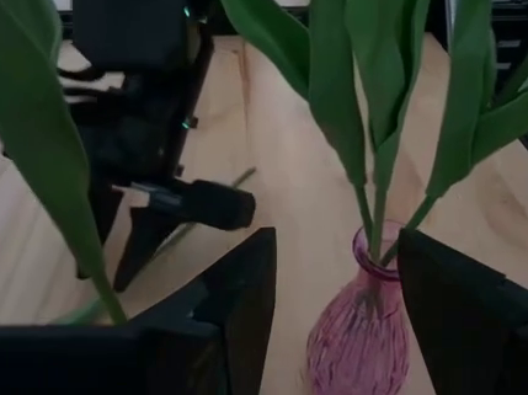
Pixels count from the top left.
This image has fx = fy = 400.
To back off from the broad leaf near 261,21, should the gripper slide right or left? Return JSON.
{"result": "right"}

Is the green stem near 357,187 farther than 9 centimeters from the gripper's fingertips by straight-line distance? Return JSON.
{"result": false}

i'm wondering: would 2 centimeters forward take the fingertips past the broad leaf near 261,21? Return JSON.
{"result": false}

